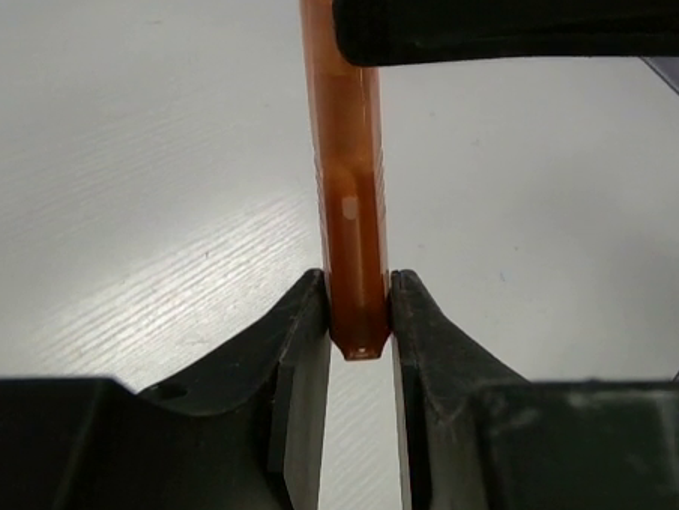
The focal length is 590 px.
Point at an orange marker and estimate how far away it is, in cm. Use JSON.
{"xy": [347, 163], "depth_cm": 11.2}
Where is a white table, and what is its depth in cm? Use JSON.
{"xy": [80, 103], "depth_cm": 38.1}
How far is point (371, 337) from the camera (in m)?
0.124
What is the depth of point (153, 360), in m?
0.320
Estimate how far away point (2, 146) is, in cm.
34.9
